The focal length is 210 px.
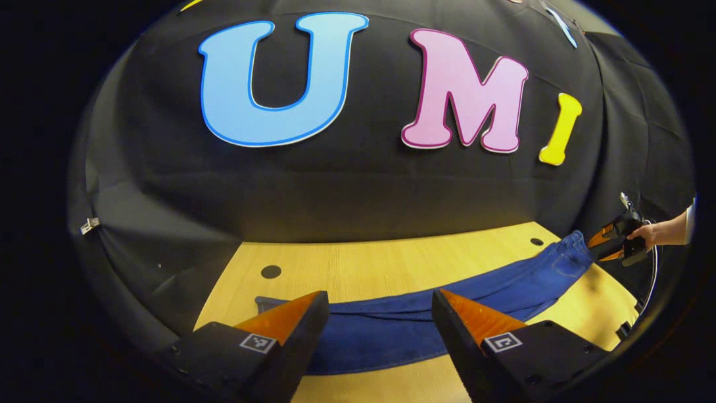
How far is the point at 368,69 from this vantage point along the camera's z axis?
0.304 meters

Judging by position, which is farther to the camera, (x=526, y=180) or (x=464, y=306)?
(x=526, y=180)

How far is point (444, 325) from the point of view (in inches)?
4.18

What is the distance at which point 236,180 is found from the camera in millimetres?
413

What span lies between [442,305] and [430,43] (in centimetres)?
45.0

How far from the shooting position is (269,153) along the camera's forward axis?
38.4 cm

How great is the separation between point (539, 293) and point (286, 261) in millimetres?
665

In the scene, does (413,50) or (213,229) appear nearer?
(413,50)

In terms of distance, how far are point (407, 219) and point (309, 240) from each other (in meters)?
0.271

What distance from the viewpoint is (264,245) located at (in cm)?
58.3

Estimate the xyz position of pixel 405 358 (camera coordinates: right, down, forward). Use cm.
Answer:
(7.0, 30.1, 25.3)

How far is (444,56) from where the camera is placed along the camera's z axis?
11.24 inches

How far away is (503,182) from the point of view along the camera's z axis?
47.4 centimetres

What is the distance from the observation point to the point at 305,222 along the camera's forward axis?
20.10 inches

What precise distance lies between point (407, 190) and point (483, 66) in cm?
37.0

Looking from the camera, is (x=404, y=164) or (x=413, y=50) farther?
(x=404, y=164)

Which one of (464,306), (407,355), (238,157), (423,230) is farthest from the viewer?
(423,230)

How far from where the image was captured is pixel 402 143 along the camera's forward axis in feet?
1.305

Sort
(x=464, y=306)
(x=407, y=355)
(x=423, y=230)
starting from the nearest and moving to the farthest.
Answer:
(x=464, y=306) < (x=407, y=355) < (x=423, y=230)

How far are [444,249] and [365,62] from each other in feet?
1.848

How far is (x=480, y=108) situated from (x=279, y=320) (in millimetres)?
500

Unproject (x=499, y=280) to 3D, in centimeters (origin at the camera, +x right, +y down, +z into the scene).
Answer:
(33.3, 21.9, 38.9)

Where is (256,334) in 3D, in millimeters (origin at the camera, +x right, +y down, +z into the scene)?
(-56, 78, 80)
